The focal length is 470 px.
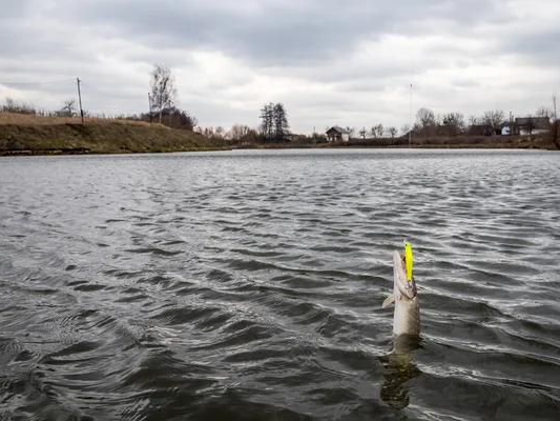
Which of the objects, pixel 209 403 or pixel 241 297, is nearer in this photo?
pixel 209 403

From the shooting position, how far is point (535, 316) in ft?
16.8

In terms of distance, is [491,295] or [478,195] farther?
[478,195]

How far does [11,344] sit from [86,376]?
1.19 metres

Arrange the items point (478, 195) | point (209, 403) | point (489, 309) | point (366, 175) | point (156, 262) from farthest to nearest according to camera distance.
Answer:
point (366, 175)
point (478, 195)
point (156, 262)
point (489, 309)
point (209, 403)

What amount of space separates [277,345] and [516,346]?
2234 mm

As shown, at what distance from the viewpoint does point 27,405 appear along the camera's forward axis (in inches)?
136

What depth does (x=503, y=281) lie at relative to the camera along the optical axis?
6.37 metres

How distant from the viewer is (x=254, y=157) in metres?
62.5

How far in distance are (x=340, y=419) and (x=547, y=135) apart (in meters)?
83.9

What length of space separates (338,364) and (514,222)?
8537 mm

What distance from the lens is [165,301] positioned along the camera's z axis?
582 cm

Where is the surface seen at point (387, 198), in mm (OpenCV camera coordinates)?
(3722, -419, 16262)

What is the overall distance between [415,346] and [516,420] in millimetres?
1198

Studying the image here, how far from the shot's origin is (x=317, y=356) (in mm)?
4275

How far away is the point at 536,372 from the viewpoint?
3917mm

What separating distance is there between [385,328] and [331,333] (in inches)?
22.1

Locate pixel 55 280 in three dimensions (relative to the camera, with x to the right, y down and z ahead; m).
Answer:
(-3.25, 1.01, 6.76)

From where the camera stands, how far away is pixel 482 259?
753 cm

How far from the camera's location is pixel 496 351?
4.32m

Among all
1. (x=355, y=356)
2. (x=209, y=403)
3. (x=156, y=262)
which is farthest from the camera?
(x=156, y=262)

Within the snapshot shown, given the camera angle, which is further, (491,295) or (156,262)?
(156,262)

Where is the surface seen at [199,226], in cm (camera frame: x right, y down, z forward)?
(-191, 38, 1103)
